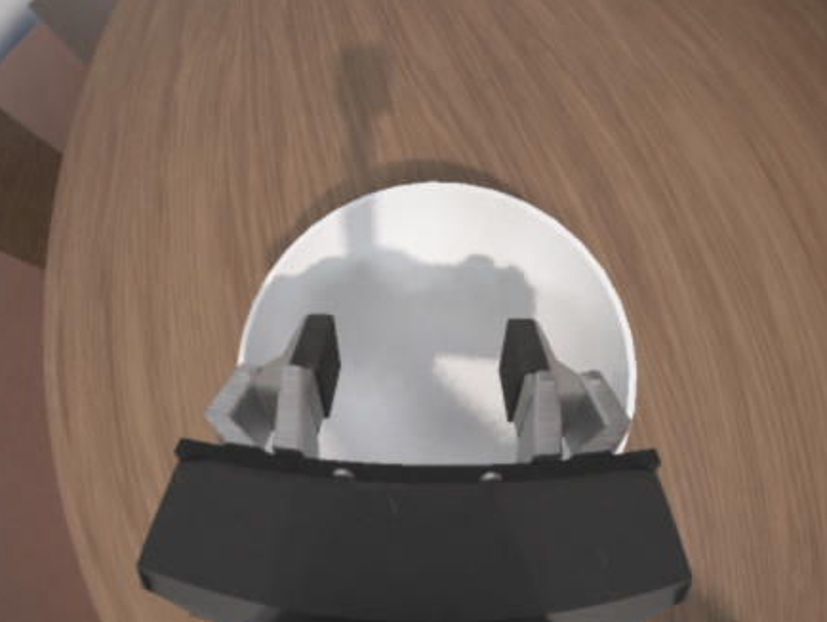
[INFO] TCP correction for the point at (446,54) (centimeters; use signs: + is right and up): (+1.6, +9.4)
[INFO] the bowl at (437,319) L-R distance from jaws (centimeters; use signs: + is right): +0.8
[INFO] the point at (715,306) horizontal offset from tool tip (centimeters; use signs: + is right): +16.8
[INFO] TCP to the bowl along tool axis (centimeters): 5.2
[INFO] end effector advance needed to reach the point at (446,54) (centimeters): 19.5
